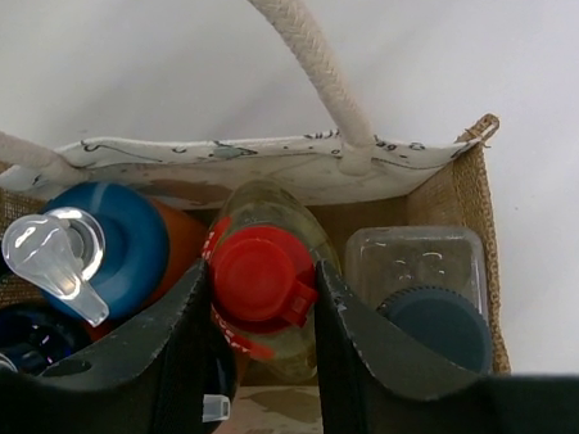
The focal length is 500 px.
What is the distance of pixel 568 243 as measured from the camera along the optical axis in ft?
1.064

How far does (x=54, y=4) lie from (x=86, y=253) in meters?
0.278

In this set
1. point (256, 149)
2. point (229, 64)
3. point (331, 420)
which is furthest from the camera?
point (229, 64)

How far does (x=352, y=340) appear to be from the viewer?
90 millimetres

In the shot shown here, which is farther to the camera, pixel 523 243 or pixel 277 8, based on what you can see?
pixel 523 243

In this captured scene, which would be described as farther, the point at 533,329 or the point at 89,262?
the point at 533,329

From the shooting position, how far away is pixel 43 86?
349mm

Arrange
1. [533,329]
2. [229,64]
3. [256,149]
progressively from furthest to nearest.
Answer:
[229,64] > [533,329] > [256,149]

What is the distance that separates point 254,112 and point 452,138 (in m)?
0.133

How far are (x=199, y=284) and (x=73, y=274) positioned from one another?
0.056 metres

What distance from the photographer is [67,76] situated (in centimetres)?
35.0

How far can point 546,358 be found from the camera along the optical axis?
31.8 cm

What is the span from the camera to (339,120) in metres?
0.154

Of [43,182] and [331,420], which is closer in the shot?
[331,420]

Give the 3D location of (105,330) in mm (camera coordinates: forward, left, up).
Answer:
(201, 74, -46)

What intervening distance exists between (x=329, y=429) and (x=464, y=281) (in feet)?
0.236

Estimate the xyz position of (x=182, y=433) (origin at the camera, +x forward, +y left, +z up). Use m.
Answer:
(0.097, 0.020, -0.041)

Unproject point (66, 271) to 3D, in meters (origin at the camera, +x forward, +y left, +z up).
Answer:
(0.154, 0.069, -0.017)

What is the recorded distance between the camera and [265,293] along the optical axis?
13.3 centimetres

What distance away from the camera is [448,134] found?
0.335 metres

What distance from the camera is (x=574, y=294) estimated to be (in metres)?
0.321

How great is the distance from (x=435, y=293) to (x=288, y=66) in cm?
23.7

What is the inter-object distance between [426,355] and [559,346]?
281 millimetres
